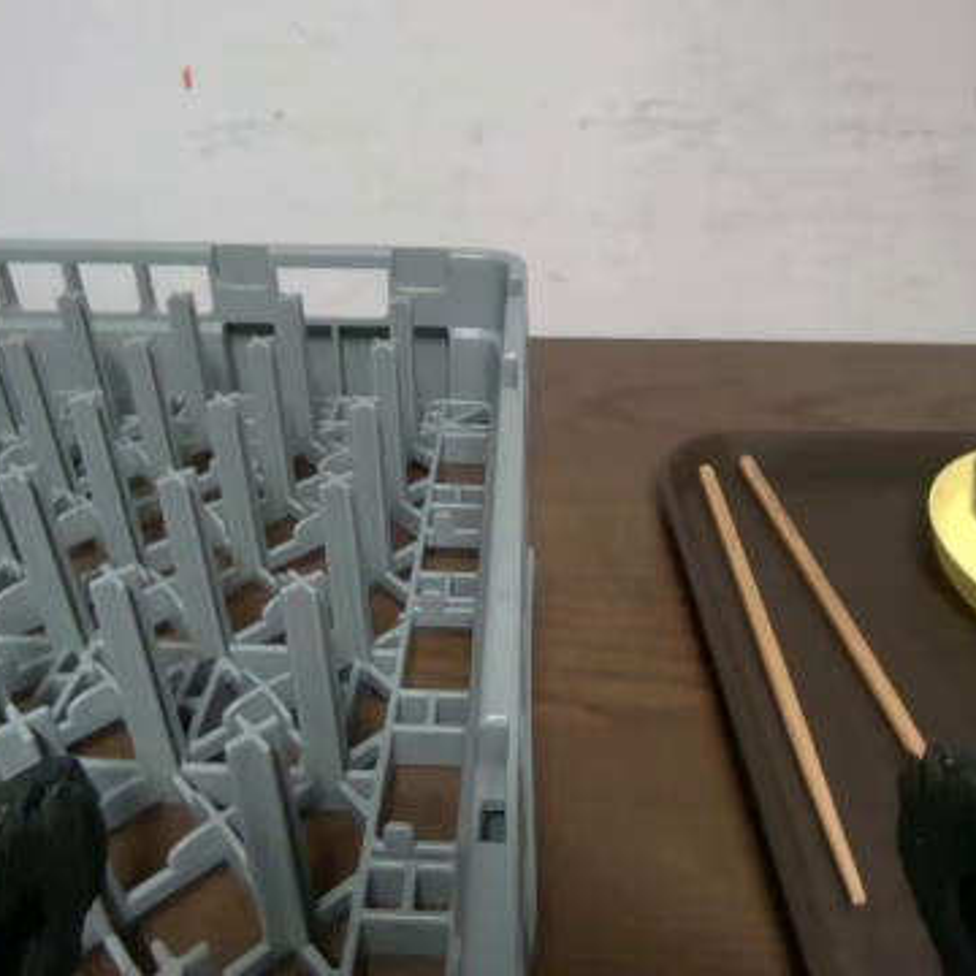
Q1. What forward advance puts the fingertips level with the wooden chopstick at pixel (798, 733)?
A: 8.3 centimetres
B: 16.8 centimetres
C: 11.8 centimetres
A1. B

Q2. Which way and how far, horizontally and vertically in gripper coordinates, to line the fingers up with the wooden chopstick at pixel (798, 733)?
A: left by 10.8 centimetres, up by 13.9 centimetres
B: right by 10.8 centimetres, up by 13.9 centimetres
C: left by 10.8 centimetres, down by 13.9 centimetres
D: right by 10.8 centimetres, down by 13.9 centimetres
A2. D

